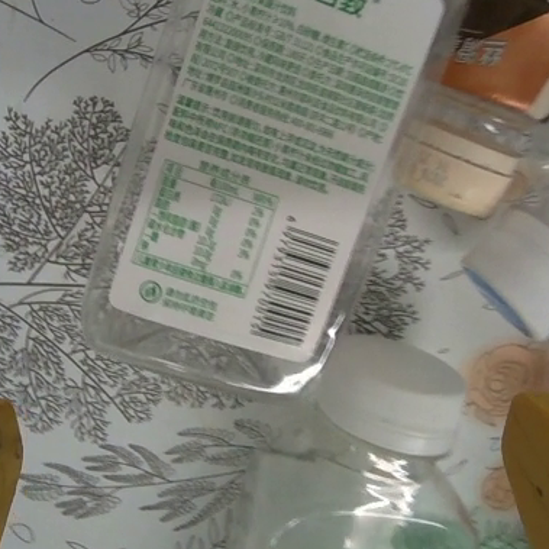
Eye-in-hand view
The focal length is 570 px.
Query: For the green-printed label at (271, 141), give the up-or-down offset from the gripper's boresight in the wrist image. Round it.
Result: 3 centimetres up.
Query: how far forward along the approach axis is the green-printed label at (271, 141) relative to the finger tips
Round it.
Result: Around 6 centimetres.
